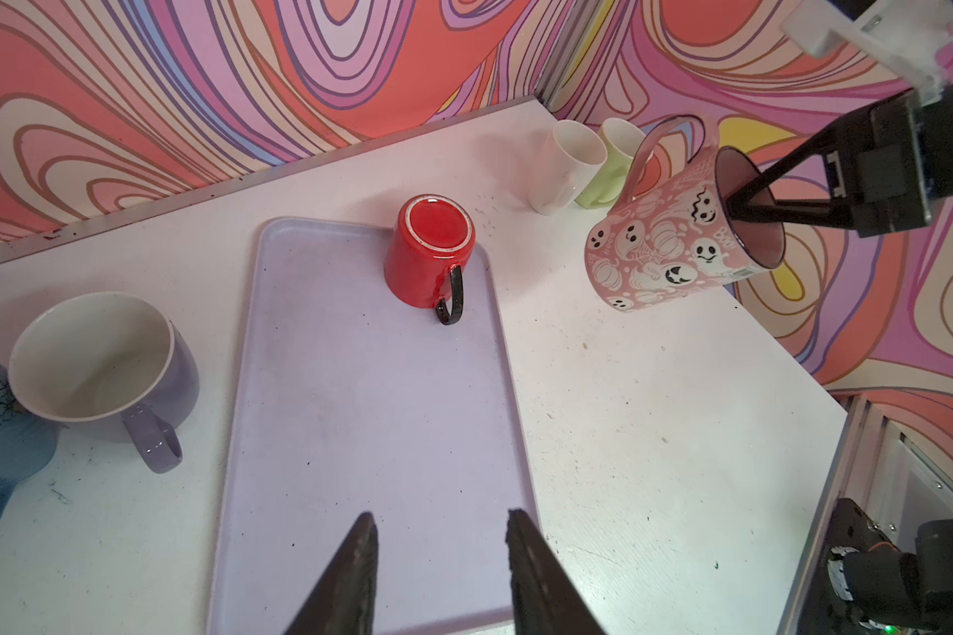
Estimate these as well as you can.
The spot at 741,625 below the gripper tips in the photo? Yes.
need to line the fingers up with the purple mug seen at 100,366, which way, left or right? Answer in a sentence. The side of the gripper that the purple mug seen at 100,366 is on is the left.
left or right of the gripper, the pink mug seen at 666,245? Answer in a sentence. Relative to my fingers, the pink mug seen at 666,245 is on my right.
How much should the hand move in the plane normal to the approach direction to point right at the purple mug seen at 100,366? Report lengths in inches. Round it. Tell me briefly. Move 11 in to the left and 3 in down.
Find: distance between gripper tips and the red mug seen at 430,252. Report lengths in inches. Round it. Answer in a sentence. The gap between the jaw tips and the red mug seen at 430,252 is about 11 in.
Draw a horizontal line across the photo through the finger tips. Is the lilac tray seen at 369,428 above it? Yes.
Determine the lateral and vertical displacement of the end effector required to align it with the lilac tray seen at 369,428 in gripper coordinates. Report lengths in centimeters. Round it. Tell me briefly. Move 7 cm to the left and 15 cm down.
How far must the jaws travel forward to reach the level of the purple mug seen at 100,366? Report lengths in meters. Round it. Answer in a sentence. Counting only the direction the gripper points, the purple mug seen at 100,366 is ahead of the jaw tips by 0.19 m.
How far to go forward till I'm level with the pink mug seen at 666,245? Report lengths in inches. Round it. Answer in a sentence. The remaining forward travel before the fingers are even with the pink mug seen at 666,245 is 8 in.
